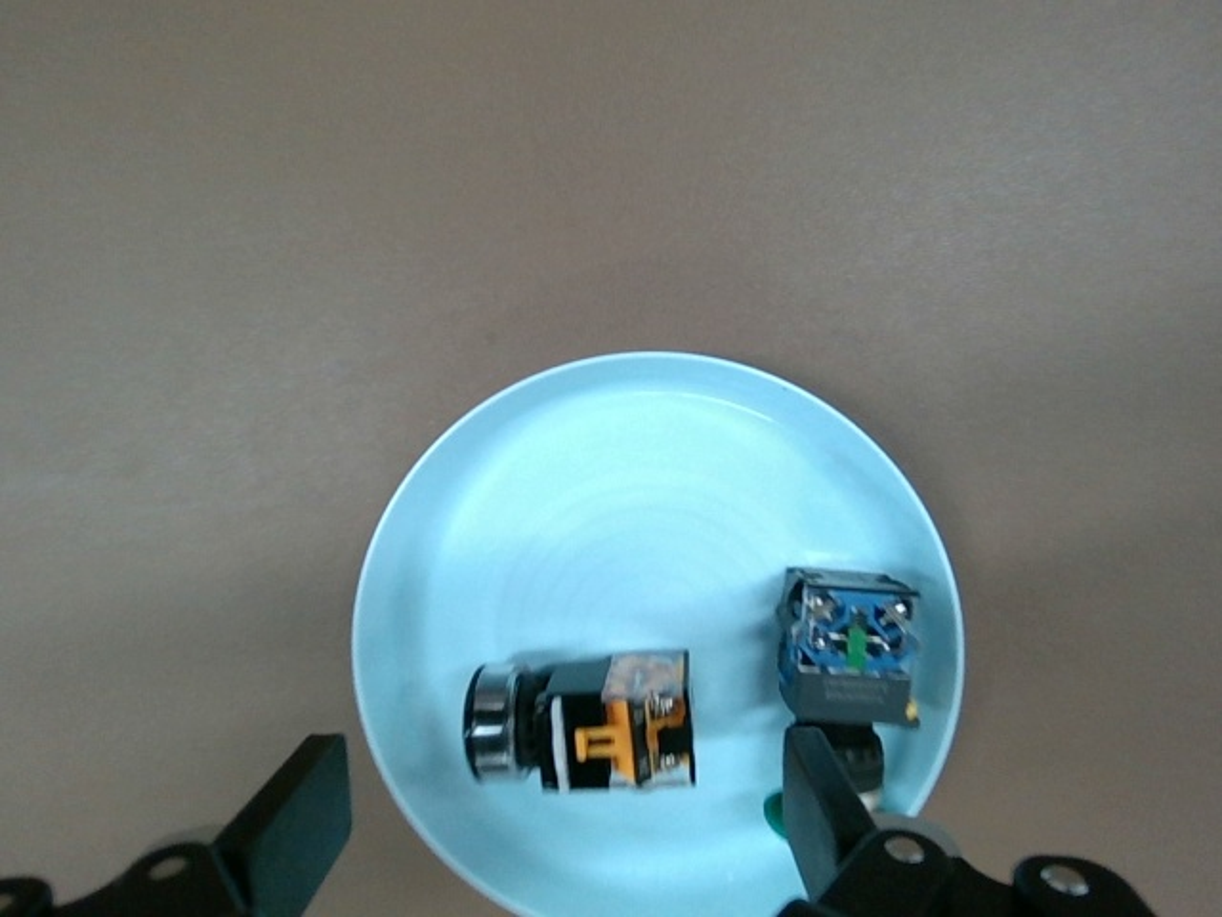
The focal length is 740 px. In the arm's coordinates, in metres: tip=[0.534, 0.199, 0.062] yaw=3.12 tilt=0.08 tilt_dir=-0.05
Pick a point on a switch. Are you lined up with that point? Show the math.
Switch: pixel (583, 719)
Where the gripper would land: (604, 637)
Gap right in the picture ≈ -0.003 m
Gap up in the picture ≈ -0.012 m
Picture right, in the arm's axes = (cos(yaw), sin(yaw)) = (cos(3.12), sin(3.12)) = (-1.000, 0.022)
Picture up, in the arm's axes = (-sin(yaw), cos(yaw)) = (-0.022, -1.000)
Move = gap right × picture right + gap up × picture up = -0.003 × (-1.000, 0.022) + (-0.012) × (-0.022, -1.000) = (0.003, 0.012) m
Goal = tip + move = (0.534, 0.199) + (0.003, 0.012) = (0.537, 0.211) m
Length of the move = √(0.003² + 0.012²) = 0.012 m
Lined up (within 0.02 m)? 0.012 < 0.02, so yes
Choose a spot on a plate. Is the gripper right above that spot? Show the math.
Plate: pixel (631, 495)
Where the gripper would land: (604, 637)
Gap right in the picture ≈ 0.010 m
Gap up in the picture ≈ 0.046 m
Picture right, in the arm's axes = (cos(yaw), sin(yaw)) = (cos(3.12), sin(3.12)) = (-1.000, 0.022)
Picture up, in the arm's axes = (-sin(yaw), cos(yaw)) = (-0.022, -1.000)
Move = gap right × picture right + gap up × picture up = 0.010 × (-1.000, 0.022) + 0.046 × (-0.022, -1.000) = (-0.011, -0.046) m
Goal = tip + move = (0.534, 0.199) + (-0.011, -0.046) = (0.523, 0.153) m
Length of the move = √((-0.011)² + (-0.046)²) = 0.047 m
Lined up (within 0.02 m)? 0.047 ≥ 0.02, so no
